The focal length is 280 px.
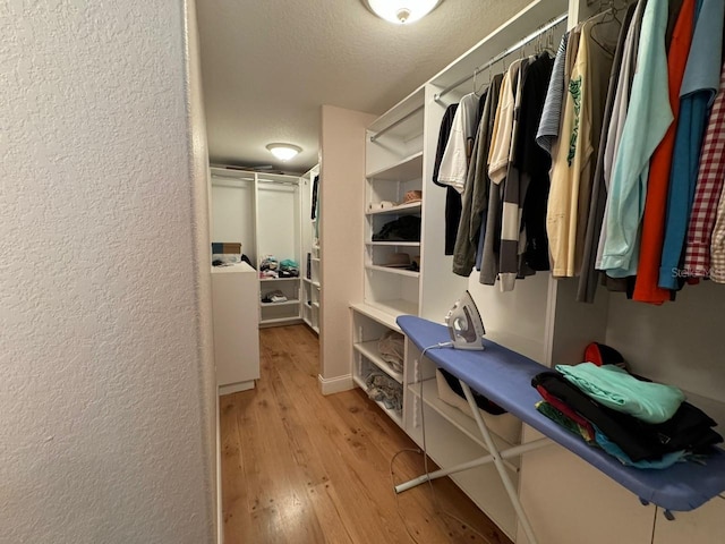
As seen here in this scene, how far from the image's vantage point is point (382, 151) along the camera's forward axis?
2301mm

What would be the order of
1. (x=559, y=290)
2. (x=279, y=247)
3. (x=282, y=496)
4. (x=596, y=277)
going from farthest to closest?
(x=279, y=247) → (x=282, y=496) → (x=559, y=290) → (x=596, y=277)

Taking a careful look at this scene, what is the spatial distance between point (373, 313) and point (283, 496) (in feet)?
3.77

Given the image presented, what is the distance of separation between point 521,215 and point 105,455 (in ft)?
4.42

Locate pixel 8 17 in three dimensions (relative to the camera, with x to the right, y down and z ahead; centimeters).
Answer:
(-66, -47, 52)

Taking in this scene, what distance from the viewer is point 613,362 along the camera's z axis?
40.8 inches

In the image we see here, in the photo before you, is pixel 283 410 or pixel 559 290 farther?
pixel 283 410

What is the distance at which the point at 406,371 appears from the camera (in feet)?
5.52

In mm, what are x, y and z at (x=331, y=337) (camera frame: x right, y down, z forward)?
(-257, 537, 2324)

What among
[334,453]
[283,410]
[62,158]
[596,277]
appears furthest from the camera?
[283,410]

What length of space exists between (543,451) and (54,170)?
160 cm

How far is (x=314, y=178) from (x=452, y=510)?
3.14m

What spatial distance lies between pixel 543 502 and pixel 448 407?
0.51 m

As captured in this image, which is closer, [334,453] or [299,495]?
[299,495]

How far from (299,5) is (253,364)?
2327 mm

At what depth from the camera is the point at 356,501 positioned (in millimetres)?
1370

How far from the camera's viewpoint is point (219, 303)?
217 centimetres

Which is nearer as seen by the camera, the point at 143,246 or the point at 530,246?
the point at 143,246

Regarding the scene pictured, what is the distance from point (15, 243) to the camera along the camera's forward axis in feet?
1.81

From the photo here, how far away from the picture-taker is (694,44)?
621 millimetres

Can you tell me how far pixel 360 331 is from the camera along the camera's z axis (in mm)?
2373

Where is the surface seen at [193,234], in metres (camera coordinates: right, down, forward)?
(-0.42, -0.09, 0.70)

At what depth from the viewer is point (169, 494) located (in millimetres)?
705
